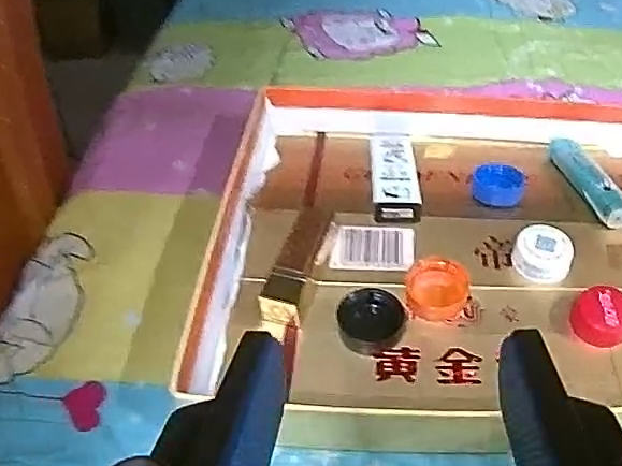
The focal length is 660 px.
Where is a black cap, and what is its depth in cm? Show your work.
Position in the image: (370, 316)
Endpoints: (336, 322), (405, 322)
Apparent size = 405 − 336 = 69 px
True size ≈ 3.0 cm
Distance = focal length × true size / apparent size = 660 × 3.0 / 69 = 28.7 cm
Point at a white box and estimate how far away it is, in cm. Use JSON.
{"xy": [394, 171], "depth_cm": 36.9}
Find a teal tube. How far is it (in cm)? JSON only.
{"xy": [593, 181], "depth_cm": 37.0}
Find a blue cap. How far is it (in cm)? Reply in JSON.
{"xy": [498, 185], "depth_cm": 37.8}
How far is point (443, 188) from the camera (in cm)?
37.9
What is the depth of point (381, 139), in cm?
40.0
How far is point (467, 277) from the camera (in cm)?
30.6
